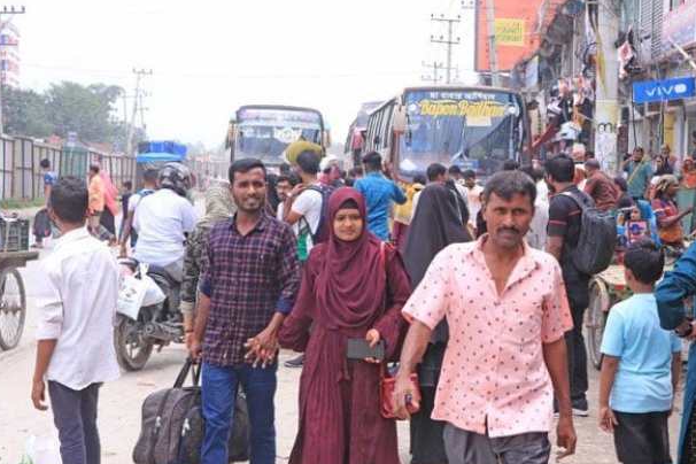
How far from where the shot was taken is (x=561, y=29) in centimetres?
3590

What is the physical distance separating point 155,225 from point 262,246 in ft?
15.0

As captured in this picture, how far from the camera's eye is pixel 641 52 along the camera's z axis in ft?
80.1

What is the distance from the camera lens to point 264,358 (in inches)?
214

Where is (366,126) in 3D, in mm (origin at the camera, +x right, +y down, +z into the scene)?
(515, -2853, 31147)

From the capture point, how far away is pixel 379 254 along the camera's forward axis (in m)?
5.08

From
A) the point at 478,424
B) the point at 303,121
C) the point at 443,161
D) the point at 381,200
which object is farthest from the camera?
the point at 303,121

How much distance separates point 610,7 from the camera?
19.1 metres

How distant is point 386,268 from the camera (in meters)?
5.08

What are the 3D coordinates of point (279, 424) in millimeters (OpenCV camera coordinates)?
(-479, 1349, 8015)

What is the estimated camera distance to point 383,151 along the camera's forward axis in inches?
914

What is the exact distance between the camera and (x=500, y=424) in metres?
4.23

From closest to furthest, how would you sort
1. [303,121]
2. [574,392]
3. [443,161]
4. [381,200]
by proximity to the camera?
[574,392] < [381,200] < [443,161] < [303,121]

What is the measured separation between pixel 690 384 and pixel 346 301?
1477 mm

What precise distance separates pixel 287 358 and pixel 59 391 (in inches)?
226

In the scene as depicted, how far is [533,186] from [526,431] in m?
0.92

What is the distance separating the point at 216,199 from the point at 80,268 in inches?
135

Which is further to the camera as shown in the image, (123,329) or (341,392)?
(123,329)

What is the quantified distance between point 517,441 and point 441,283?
2.15 feet

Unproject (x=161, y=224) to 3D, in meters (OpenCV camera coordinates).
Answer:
(-1.61, -0.06, 9.90)

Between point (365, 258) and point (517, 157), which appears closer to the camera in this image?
point (365, 258)

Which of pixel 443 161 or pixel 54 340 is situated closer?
pixel 54 340

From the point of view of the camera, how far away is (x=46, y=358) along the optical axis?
16.9ft
